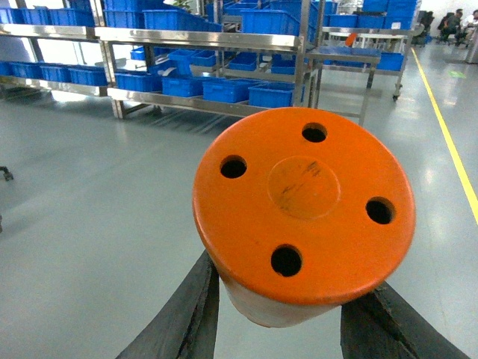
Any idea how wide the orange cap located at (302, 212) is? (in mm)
48 mm
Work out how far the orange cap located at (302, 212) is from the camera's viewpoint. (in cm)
6.2 cm
